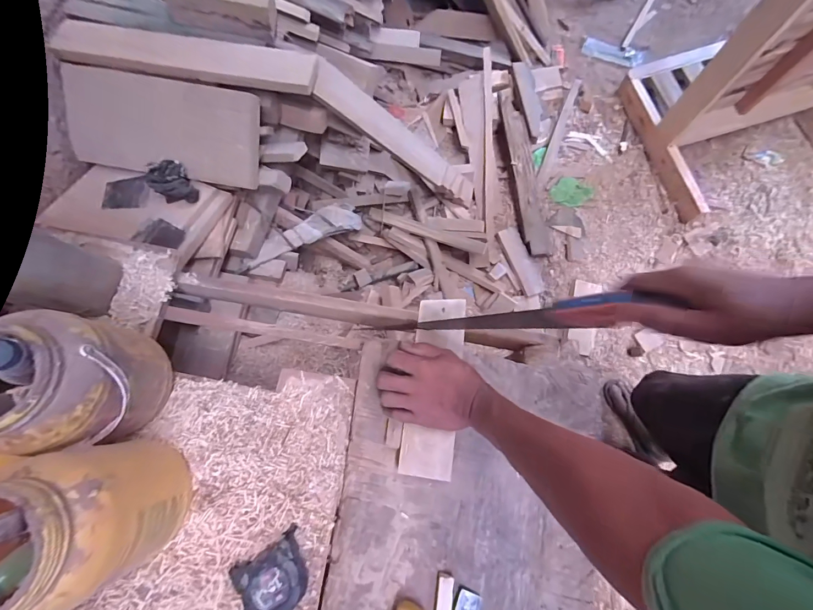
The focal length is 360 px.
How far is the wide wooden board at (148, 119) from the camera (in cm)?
76.1
